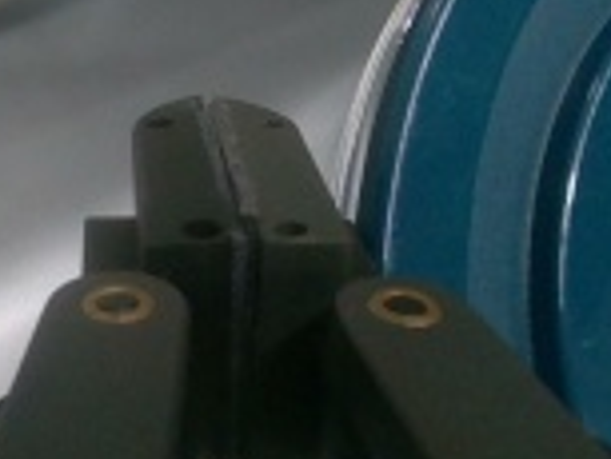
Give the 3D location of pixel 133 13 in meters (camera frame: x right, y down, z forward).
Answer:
(-0.032, -0.040, 0.156)

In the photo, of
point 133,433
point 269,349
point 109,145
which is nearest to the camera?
point 133,433

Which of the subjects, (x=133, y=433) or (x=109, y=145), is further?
(x=109, y=145)

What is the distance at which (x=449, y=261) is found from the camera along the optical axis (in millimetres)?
97

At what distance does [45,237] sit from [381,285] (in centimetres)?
7.8

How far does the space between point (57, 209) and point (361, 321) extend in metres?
0.082

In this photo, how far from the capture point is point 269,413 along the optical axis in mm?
86

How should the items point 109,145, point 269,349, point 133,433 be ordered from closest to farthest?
point 133,433 < point 269,349 < point 109,145

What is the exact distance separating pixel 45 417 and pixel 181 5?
0.368 feet

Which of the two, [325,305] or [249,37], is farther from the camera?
[249,37]

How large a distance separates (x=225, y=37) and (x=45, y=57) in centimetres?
3.4

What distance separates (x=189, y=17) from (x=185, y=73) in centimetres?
1.1

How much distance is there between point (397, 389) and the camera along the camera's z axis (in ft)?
0.227

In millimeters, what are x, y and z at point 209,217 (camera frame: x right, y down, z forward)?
(-10, -1, 88)

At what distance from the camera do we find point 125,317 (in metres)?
0.075

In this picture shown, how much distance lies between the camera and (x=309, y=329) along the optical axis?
8.5 cm

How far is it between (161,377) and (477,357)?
0.026 metres

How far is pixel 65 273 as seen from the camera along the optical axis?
14.3 cm

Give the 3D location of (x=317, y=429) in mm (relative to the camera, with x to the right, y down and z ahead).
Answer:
(1, 19, 86)

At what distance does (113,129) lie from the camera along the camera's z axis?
15.1cm

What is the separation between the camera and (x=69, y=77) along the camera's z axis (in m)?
0.149

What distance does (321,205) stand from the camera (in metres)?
0.092
